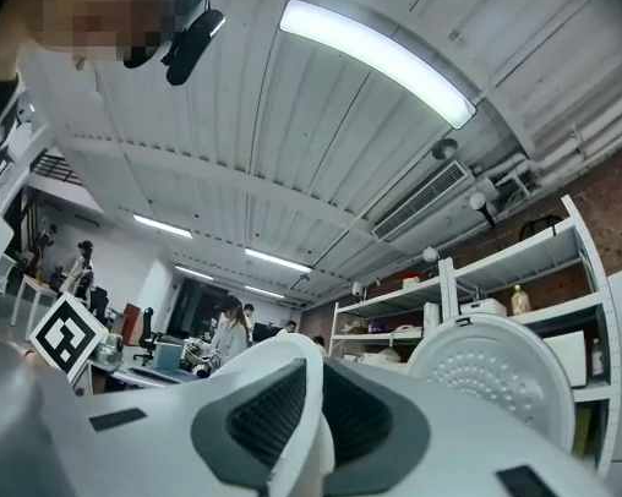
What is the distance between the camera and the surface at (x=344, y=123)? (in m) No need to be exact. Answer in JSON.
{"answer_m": 1.4}
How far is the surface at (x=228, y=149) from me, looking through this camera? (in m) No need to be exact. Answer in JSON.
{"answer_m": 1.8}
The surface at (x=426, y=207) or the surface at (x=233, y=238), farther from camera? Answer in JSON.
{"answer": "surface at (x=233, y=238)"}
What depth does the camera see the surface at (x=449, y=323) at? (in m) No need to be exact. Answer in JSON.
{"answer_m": 0.2}
